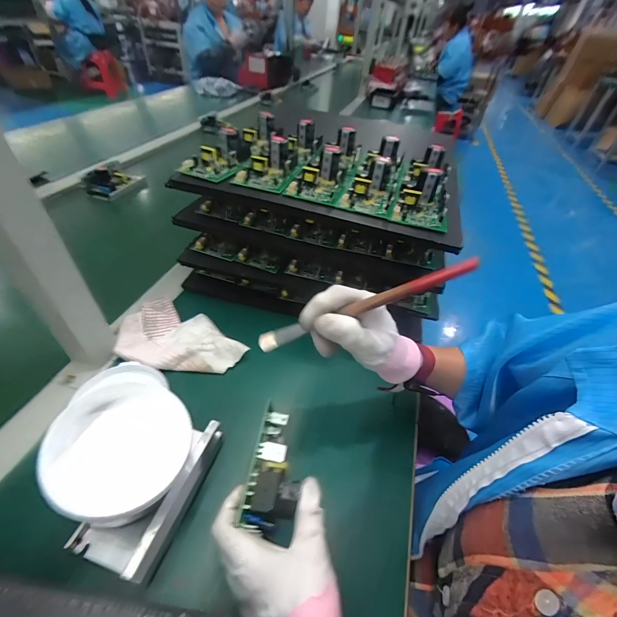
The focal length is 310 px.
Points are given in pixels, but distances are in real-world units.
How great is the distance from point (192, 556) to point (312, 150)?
565 millimetres

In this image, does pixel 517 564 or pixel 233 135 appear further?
pixel 233 135

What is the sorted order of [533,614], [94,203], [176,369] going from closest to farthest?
[533,614]
[176,369]
[94,203]

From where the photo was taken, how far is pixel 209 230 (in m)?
0.46

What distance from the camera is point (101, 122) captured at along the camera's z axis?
1723mm

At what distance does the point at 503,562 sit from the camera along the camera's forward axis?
187 millimetres

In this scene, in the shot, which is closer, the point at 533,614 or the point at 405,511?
the point at 533,614

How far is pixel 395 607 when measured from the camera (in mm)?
276

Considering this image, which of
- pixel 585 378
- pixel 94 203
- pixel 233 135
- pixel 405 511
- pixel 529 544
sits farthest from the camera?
pixel 94 203

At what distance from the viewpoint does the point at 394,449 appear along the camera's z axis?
0.36 metres

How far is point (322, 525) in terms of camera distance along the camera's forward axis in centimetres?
25.2

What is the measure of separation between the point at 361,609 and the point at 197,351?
31.8 cm

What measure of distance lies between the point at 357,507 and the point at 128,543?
22.2 centimetres

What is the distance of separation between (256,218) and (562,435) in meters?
0.42

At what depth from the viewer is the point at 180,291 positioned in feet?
1.68

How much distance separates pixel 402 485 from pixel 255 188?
40.9 cm

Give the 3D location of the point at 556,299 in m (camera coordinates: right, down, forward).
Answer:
(1.391, -0.051, 1.745)

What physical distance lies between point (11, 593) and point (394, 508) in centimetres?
30.6

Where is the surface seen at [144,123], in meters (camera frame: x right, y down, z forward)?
(-0.853, -0.961, 1.615)

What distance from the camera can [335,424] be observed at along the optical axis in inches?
14.97

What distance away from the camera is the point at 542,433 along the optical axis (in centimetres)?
19.6

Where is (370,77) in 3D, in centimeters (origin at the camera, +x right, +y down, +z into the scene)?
(33.2, -124.4, 166.8)
